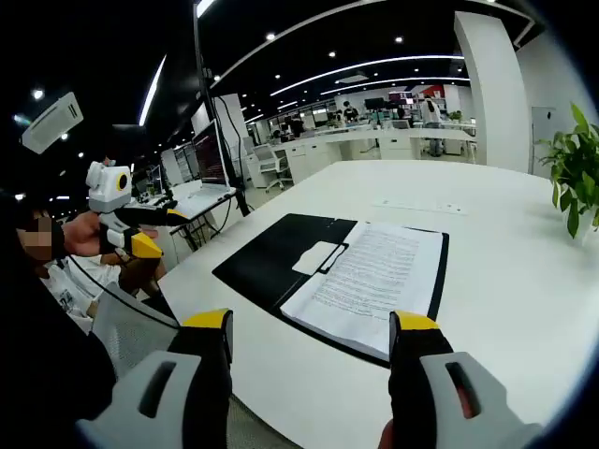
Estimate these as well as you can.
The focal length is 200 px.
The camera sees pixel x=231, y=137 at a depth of 386 centimetres.
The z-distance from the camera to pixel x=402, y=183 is 58 centimetres.
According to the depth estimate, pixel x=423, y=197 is 48 centimetres from the camera.
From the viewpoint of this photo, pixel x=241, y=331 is 27 centimetres away.
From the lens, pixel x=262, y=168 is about 357 centimetres away.
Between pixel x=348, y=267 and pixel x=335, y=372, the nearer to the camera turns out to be pixel x=335, y=372.
